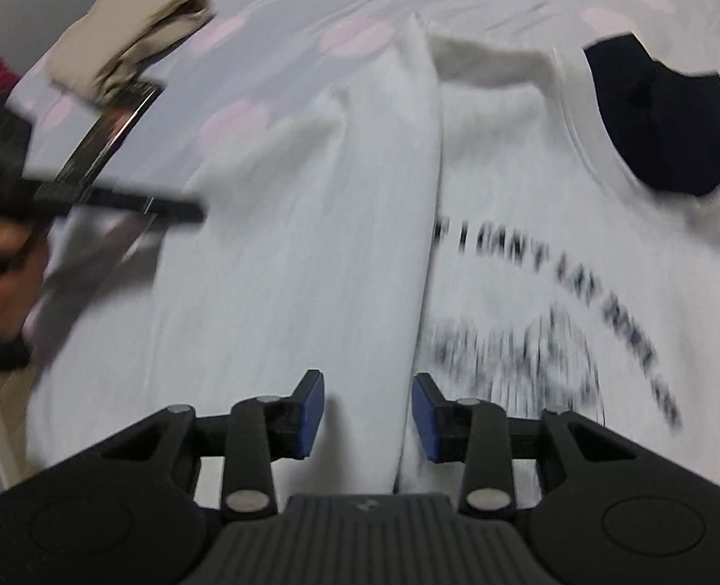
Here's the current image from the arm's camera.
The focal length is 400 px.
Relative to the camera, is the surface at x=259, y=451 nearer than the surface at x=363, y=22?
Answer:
Yes.
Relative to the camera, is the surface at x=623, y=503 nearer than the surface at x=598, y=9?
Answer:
Yes.
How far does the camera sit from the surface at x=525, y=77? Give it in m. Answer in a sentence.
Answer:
Looking through the camera, the surface at x=525, y=77 is about 0.239 m away.
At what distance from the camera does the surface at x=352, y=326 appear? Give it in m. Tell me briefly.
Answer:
The depth of the surface at x=352, y=326 is 0.225 m.
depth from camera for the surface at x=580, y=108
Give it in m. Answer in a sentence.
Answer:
The distance between the camera and the surface at x=580, y=108 comes out to 0.225 m.
